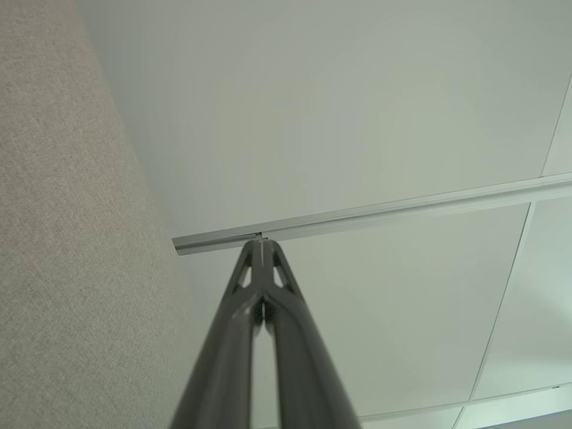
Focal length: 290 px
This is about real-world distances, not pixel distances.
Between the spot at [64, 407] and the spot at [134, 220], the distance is 200 millimetres.
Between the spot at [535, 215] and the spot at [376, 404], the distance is 1022 millimetres.
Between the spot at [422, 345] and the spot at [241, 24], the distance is 1200 millimetres.
